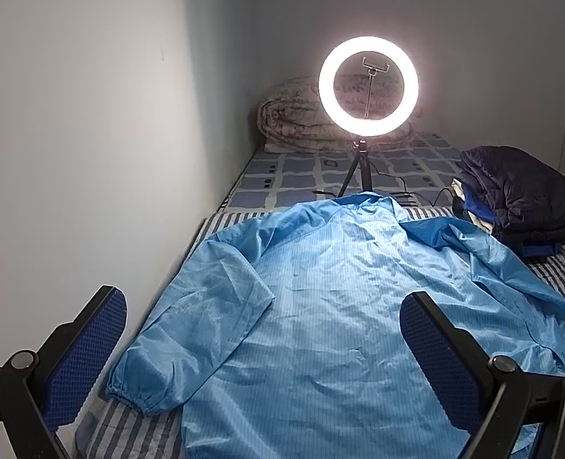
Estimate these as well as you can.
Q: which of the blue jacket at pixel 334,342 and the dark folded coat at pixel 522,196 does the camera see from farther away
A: My answer is the dark folded coat.
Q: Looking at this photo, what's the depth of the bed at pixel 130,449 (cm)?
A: 33.3 cm or so.
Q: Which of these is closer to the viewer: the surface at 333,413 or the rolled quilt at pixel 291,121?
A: the surface at 333,413
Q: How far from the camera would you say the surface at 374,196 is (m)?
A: The camera is 0.904 m from the surface at 374,196.
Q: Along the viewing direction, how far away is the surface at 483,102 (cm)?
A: Its depth is about 176.0 cm.
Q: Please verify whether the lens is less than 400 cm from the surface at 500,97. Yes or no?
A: Yes.
